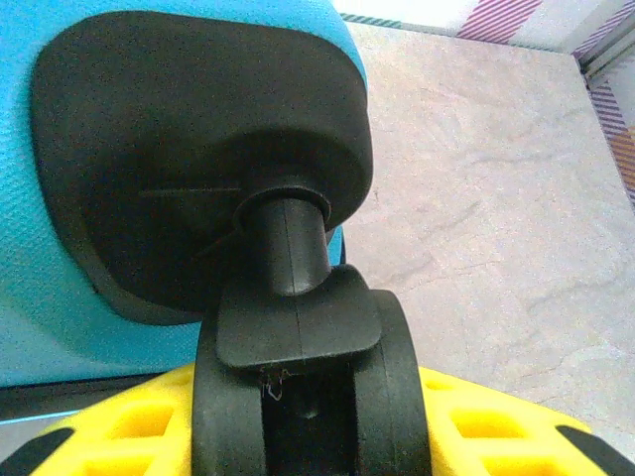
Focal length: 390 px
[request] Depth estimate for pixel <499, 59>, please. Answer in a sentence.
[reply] It's roughly 20.9 inches from the lens.
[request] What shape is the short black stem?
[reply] It is a cylinder.
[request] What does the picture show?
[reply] A close view past yellow and black gripper parts shows a rounded black piece with a short stem against a blue textured surface, above a pale marbled floor.
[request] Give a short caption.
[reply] Black part against blue textured surface
